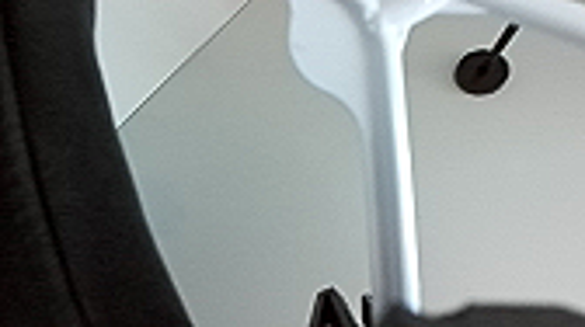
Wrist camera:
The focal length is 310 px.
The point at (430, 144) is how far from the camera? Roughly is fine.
approx. 38 cm
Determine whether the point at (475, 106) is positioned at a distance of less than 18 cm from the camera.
no
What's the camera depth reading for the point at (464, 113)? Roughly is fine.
approx. 38 cm
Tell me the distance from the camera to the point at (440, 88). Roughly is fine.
approx. 39 cm
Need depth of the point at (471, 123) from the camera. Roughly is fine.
approx. 38 cm
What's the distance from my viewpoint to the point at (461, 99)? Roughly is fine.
approx. 38 cm
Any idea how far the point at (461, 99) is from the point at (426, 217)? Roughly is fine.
approx. 15 cm
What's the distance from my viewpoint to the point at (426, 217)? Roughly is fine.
approx. 36 cm
